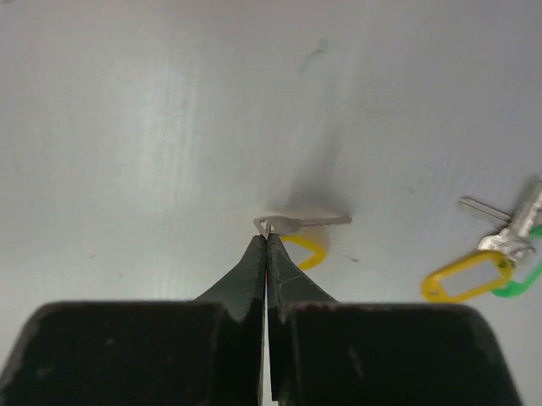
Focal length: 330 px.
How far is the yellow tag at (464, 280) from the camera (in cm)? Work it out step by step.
Real span ≈ 4.9 cm
Edges: (426, 299), (508, 259)
Span in the image = √((508 - 426)² + (299 - 259)²) = 91 px
Distance from the camera = focal length × real span / span in the image = 330 × 4.9 / 91 = 17.8 cm
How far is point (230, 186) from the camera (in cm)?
17.7
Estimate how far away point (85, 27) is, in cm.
14.9
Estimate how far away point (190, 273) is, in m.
0.204
